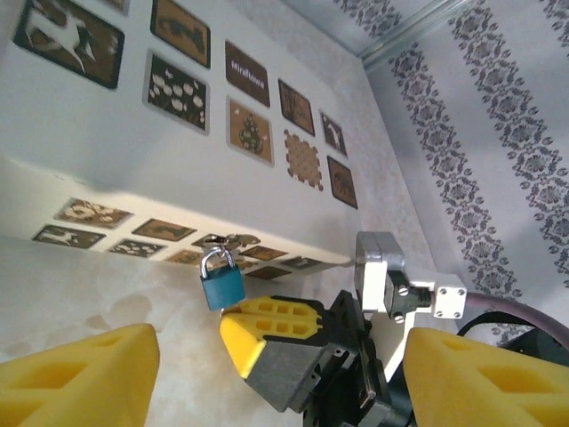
farther from lens, pixel (110, 193) or pixel (220, 110) - pixel (220, 110)
pixel (110, 193) to pixel (220, 110) straight line - 8.8cm
camera depth of pixel (463, 162) - 68.3cm
pixel (53, 197) vs pixel (336, 366) nearer camera - pixel (53, 197)
deeper of pixel (232, 375) and pixel (38, 108) - pixel (232, 375)
distance from pixel (463, 162) to pixel (232, 375) - 62.8cm
